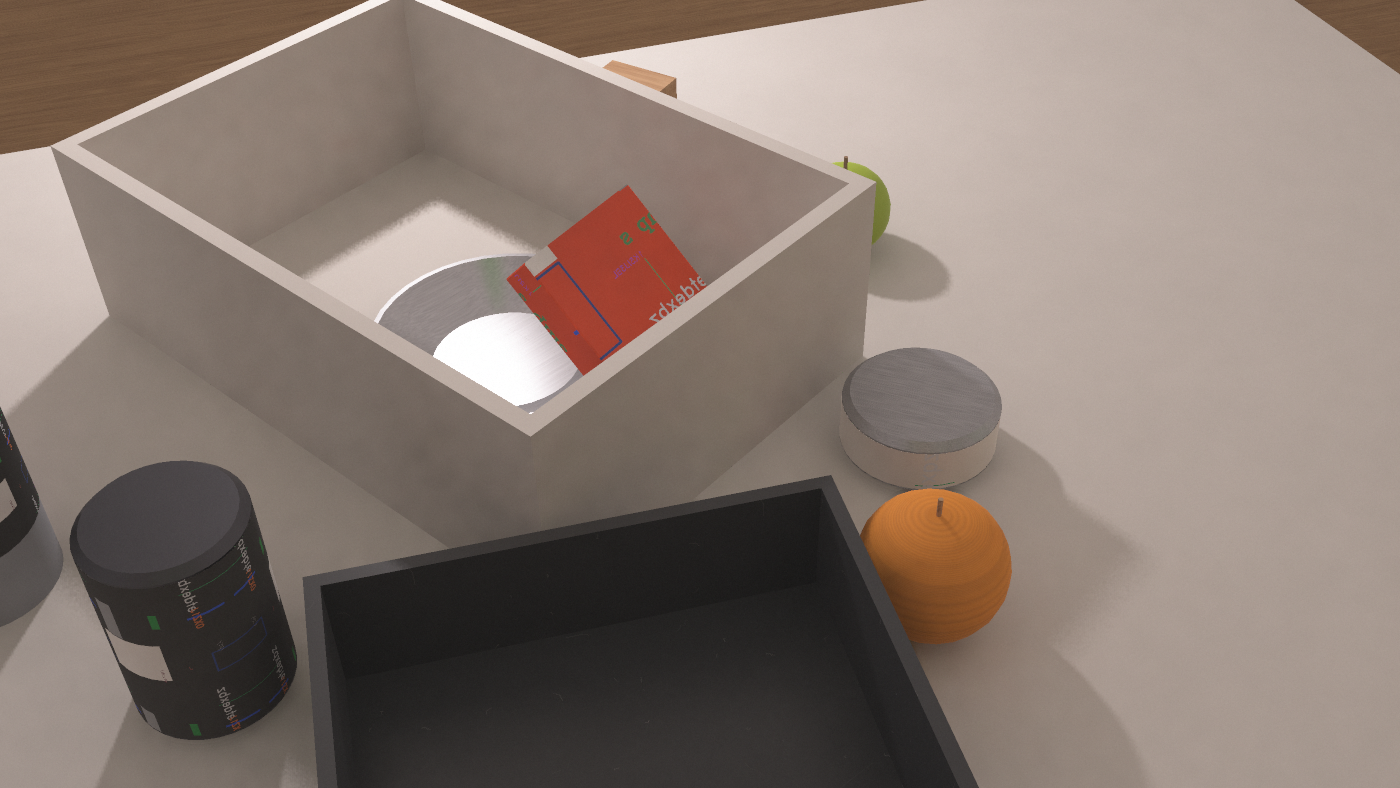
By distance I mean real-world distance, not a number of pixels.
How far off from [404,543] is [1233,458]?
17.45 inches

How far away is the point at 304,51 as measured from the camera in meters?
0.919

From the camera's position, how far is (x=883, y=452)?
0.763 m

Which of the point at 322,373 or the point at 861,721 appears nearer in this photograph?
the point at 861,721

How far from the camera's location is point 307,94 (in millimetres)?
935

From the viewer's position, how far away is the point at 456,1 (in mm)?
2843

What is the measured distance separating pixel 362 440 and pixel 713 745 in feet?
0.798

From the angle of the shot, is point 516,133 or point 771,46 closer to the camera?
point 516,133

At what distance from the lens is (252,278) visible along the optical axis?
738 mm

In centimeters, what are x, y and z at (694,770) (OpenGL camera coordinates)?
(-0.2, -16.5, -64.3)

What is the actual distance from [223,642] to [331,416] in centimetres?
16.6

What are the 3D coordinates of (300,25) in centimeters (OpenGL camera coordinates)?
(-75.5, 69.7, -277.5)

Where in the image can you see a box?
(606, 280)

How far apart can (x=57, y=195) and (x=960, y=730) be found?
0.714 metres

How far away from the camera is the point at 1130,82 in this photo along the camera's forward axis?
110.2cm

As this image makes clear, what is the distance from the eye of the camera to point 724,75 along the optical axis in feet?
3.668

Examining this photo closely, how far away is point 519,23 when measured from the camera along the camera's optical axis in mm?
2770

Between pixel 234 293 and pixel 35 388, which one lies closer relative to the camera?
pixel 234 293
